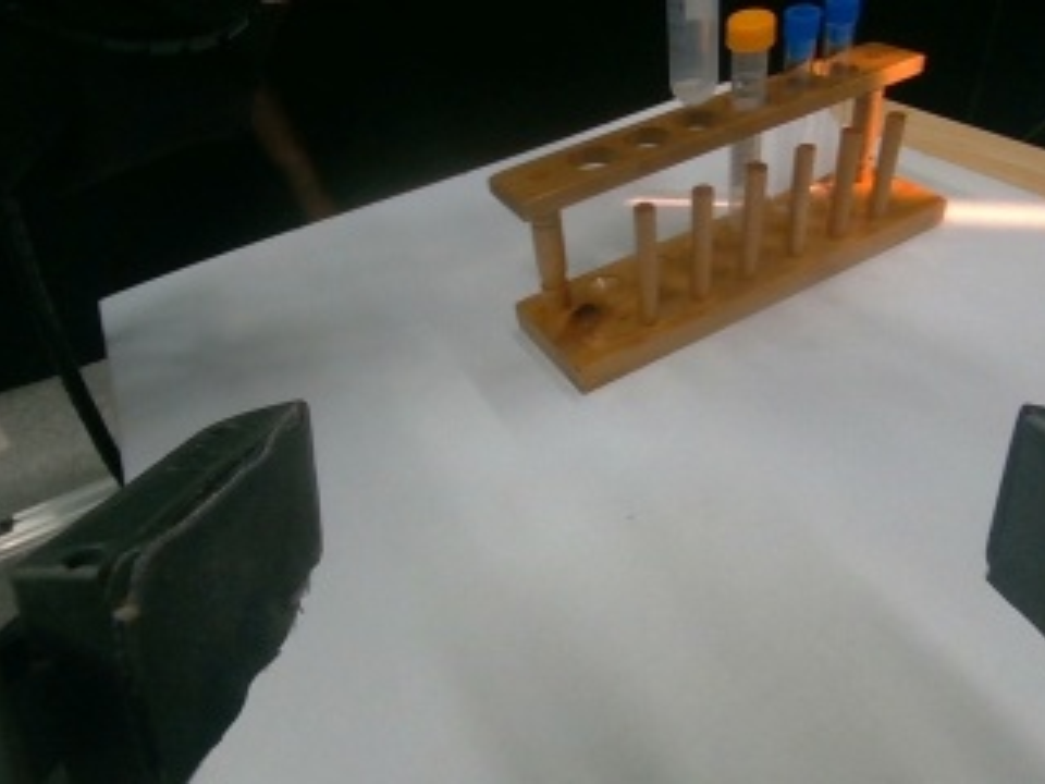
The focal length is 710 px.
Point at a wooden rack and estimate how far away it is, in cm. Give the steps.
Pixel: (609, 318)
Edges: (543, 281), (896, 154)
Size in pixels = √((896 − 543)² + (281 − 154)²) = 375 px
True size ≈ 19.2 cm
Depth = focal length × true size ÷ size in pixels = 710 × 19.2 ÷ 375 = 36.4 cm
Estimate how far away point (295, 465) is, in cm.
8.3
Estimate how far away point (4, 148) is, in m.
0.272
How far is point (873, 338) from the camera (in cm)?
33.3
